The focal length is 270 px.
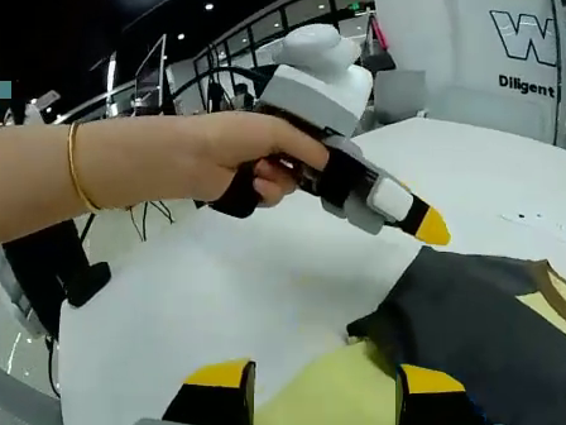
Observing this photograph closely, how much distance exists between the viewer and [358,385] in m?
0.15

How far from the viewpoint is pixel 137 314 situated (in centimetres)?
27.4

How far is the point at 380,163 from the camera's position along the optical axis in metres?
0.51

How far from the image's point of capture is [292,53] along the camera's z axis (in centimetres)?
15.3

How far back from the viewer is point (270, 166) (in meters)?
0.18

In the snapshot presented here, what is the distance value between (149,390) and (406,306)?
239 millimetres

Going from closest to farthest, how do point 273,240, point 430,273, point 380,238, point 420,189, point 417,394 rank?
point 417,394 → point 430,273 → point 380,238 → point 273,240 → point 420,189

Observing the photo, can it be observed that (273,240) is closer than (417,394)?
No

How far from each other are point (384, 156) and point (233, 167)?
457 mm

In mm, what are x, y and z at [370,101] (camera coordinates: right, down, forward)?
(752, -1017, 2163)

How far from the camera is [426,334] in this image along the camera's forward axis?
160 millimetres

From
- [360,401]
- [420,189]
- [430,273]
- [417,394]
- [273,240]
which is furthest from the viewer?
[420,189]

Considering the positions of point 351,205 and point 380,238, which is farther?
point 380,238

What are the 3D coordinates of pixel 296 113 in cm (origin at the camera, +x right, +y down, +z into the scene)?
(0.7, -6.2, 15.8)

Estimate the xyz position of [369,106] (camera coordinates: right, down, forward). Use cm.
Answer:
(71.6, -93.6, 210.1)

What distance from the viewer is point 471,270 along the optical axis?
0.20 metres

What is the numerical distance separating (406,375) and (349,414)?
79 mm

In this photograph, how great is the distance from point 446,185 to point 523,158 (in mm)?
308

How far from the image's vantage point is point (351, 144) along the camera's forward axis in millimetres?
166

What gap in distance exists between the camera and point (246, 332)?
0.22 m

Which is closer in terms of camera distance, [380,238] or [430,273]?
[430,273]

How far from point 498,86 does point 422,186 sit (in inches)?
88.94

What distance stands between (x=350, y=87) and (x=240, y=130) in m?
0.08
